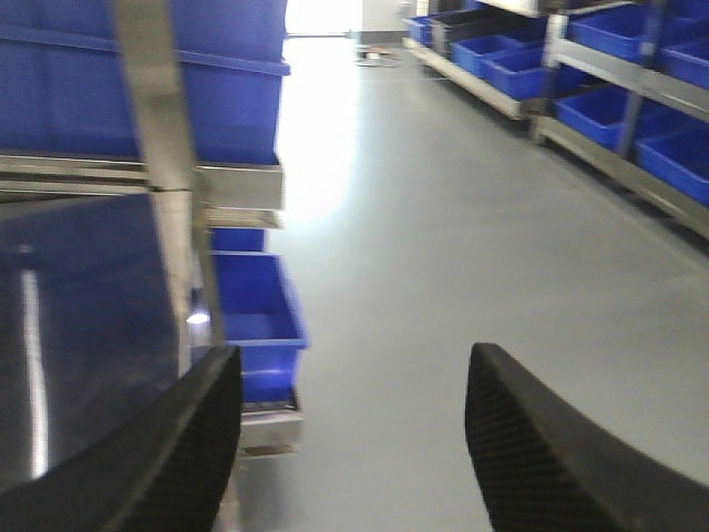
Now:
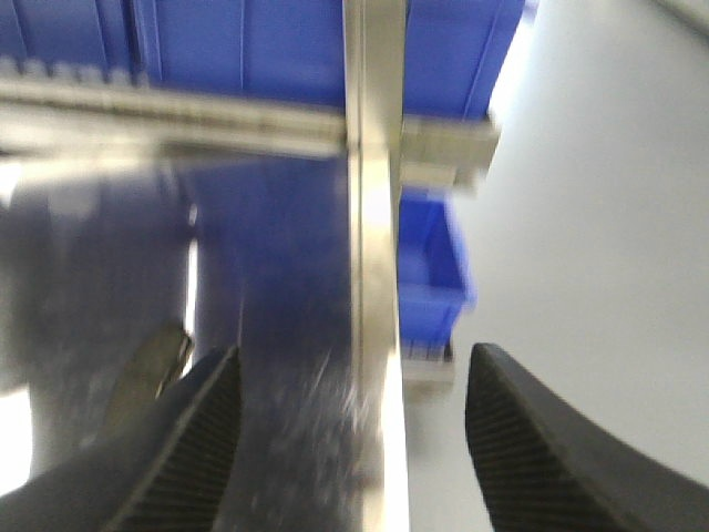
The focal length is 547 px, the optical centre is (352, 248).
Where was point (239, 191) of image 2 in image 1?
[37, 229]
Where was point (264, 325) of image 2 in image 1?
[52, 324]
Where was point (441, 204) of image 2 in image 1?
[271, 257]
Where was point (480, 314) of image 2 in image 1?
[325, 365]
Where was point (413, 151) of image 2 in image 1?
[213, 192]
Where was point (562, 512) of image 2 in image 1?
on the gripper
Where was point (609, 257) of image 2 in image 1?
[434, 301]
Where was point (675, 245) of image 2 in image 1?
[485, 284]
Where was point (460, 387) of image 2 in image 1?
[310, 434]
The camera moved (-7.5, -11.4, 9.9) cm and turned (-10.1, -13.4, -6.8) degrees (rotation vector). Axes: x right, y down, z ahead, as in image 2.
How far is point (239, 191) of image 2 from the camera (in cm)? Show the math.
Match in image 1: (37, 229)
Lens distortion: small
With the camera's turn undone = (37, 229) rotated by (10.1, 13.4, 6.8) degrees = (193, 110)
Parallax in y = 110 − 191 = -81 px
Pixels from centre = 110 − 248 = -138 px
Depth = (focal length × move down − pixels from centre × move ahead) / parallax = (547 × (-11.4) − (-138) × 9.9) / (-81) = (-6235.8 − (-1366.2)) / (-81) = -4869.6 / (-81) = 60.1 cm
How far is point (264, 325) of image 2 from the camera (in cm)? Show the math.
Match in image 1: (52, 324)
Lens distortion: small
With the camera's turn undone = (52, 324) rotated by (10.1, 13.4, 6.8) degrees = (202, 199)
Parallax in y = 199 − 325 = -126 px
Pixels from centre = 199 − 248 = -49 px
Depth = (focal length × move down − pixels from centre × move ahead) / parallax = (547 × (-11.4) − (-49) × 9.9) / (-126) = (-6235.8 − (-485.1)) / (-126) = -5750.7 / (-126) = 45.6 cm
